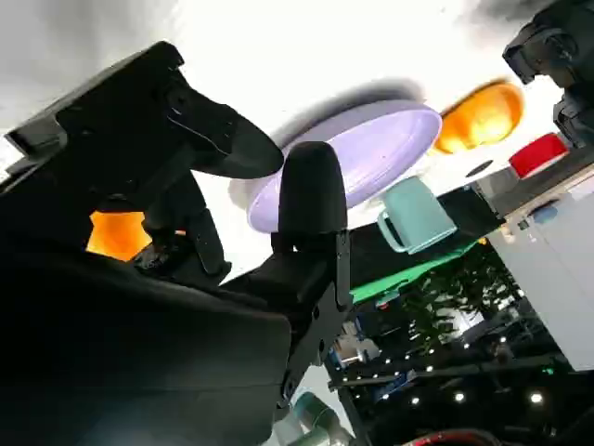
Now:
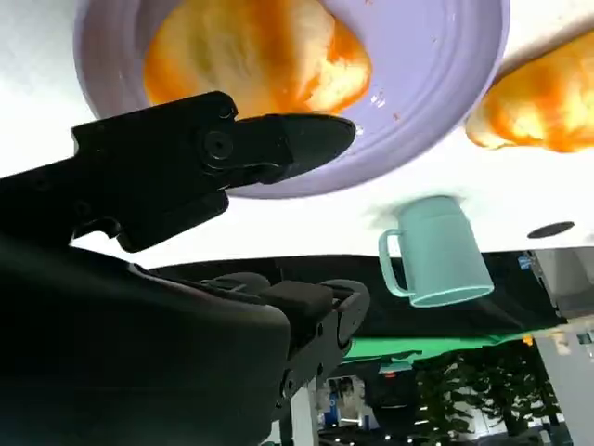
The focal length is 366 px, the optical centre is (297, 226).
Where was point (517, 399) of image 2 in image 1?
[485, 290]
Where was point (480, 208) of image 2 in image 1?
[432, 174]
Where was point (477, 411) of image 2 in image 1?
[456, 311]
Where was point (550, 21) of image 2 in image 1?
[455, 95]
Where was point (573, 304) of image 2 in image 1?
[508, 201]
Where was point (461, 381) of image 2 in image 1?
[437, 291]
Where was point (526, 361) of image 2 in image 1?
[485, 257]
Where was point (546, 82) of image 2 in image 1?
[460, 124]
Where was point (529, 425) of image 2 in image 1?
[499, 307]
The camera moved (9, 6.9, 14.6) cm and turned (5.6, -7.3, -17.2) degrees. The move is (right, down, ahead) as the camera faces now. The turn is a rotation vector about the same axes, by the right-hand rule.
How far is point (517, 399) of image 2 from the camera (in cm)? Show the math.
In image 1: (485, 290)
Lens distortion: small
Without the rotation = (485, 290) rotated by (-5.6, 7.3, 17.2) degrees = (518, 400)
Shift in x = 518 - 517 = 1 px, too small to triangulate
Depth by eye ≈ 346.8 cm
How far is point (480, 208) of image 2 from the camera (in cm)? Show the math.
In image 1: (432, 174)
Lens distortion: small
Without the rotation = (432, 174) rotated by (-5.6, 7.3, 17.2) degrees = (491, 259)
Shift in y = 259 - 208 = 51 px
Pixels from centre = 259 - 226 = 33 px
Depth = (focal length * move down - pixels from centre * move ahead) / shift = (366 * 6.9 - 33 * 14.6) / 51 = (2525.4 - 481.8) / 51 = 2043.6 / 51 = 40.1 cm
